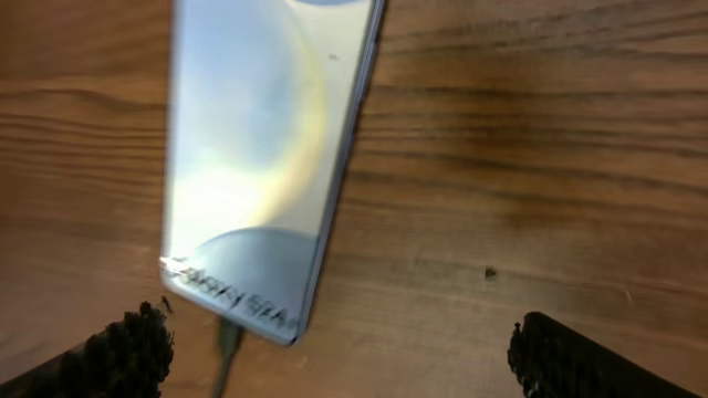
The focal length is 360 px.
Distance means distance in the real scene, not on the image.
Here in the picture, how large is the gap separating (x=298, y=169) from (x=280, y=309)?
0.206 feet

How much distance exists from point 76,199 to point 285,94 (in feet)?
0.466

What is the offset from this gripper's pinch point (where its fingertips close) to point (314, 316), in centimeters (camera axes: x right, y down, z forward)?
(-1.6, 1.8, 6.5)

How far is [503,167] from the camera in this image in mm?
117

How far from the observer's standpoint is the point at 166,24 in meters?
0.140

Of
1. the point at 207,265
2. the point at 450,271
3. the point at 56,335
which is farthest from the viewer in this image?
the point at 56,335

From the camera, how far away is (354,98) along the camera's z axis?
0.117 metres

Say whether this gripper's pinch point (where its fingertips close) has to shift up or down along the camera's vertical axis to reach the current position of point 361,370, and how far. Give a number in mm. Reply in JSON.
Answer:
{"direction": "down", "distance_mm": 43}

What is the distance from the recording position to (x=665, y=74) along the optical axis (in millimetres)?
97

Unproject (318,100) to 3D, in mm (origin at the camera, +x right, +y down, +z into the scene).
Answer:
(-11, -33, 121)

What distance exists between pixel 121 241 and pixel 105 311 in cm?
5.4

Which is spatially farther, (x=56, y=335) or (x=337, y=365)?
(x=56, y=335)

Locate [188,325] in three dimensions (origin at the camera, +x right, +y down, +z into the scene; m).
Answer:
(-0.086, 0.068, 0.189)

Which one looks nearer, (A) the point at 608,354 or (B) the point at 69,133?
(A) the point at 608,354

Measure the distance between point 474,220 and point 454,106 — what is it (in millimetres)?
40

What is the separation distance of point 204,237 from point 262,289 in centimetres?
3.4

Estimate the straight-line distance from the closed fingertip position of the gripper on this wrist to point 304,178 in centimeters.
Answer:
5.8

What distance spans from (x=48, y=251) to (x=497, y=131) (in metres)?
0.249

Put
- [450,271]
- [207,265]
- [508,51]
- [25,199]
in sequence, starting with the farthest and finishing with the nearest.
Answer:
[25,199] > [207,265] > [450,271] > [508,51]

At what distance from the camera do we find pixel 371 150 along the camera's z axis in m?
0.129

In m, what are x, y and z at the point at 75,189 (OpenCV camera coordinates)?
(-0.143, -0.004, 0.185)

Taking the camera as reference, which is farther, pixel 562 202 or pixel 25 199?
pixel 25 199

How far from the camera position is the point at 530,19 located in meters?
0.103

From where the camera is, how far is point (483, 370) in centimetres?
14.1

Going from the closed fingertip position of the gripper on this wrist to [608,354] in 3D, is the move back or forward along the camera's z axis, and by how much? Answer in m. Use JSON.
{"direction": "back", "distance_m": 0.026}

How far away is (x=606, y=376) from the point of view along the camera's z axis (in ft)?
0.215

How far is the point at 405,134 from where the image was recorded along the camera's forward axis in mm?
124
